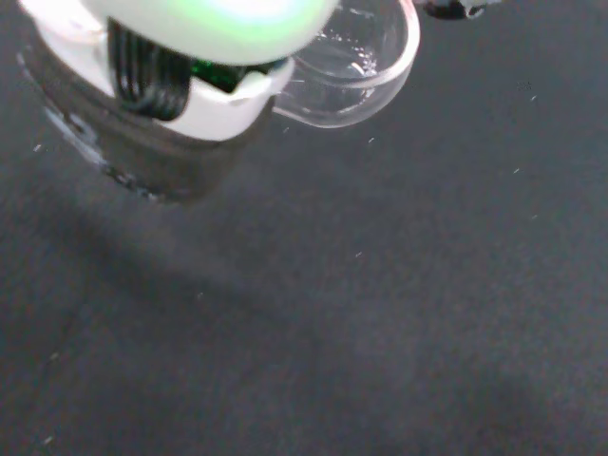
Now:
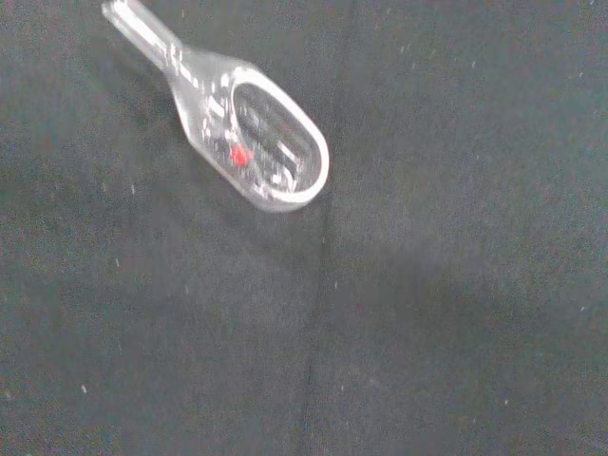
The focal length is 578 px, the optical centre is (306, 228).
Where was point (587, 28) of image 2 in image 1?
[516, 131]
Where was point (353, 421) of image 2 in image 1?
out of view
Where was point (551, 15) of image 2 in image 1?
[471, 111]
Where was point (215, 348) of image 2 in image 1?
out of view
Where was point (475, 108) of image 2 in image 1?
[353, 205]
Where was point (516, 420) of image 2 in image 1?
out of view
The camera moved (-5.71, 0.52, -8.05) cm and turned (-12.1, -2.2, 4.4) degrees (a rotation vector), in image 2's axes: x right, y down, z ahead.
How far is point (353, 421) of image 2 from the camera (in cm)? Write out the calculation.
Same point in image 1: out of view, so can't triangulate
Depth by eye ≈ 18.5 cm
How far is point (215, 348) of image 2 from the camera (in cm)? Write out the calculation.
Same point in image 1: out of view, so can't triangulate
Depth by eye ≈ 18.1 cm
